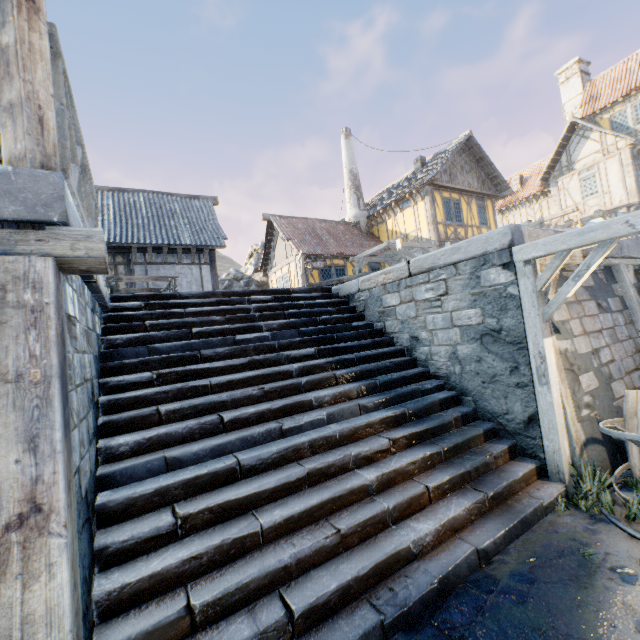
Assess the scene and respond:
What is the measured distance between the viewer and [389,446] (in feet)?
12.2

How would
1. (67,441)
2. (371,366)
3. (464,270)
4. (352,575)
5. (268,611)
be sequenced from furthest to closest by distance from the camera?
(371,366)
(464,270)
(352,575)
(268,611)
(67,441)

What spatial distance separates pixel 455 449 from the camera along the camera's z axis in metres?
3.91

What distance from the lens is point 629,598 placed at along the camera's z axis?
7.77 feet

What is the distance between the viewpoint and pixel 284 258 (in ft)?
57.0

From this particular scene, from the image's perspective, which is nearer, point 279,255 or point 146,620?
point 146,620

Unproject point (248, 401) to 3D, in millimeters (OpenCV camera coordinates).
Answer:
(-886, 1010, 3965)

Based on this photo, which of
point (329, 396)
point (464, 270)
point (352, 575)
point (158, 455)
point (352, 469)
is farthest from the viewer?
point (464, 270)

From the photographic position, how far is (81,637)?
1562mm

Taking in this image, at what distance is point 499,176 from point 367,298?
57.0 feet

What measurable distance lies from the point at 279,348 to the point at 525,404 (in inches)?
135

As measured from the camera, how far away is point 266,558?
8.17 ft

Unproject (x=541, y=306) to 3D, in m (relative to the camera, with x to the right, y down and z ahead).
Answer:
(2.62, -0.16, 3.79)

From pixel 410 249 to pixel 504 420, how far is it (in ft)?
46.7

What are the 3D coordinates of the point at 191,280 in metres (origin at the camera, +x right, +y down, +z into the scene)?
(-5.21, -1.60, 12.98)

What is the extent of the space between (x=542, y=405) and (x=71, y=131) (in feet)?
18.0

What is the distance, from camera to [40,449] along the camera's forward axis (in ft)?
5.01

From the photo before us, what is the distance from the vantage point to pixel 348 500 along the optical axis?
122 inches

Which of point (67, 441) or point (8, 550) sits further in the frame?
point (67, 441)

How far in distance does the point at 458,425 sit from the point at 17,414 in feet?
14.6

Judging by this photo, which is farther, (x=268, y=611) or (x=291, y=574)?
(x=291, y=574)

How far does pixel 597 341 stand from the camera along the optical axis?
4.85 m

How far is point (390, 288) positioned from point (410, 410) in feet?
7.87
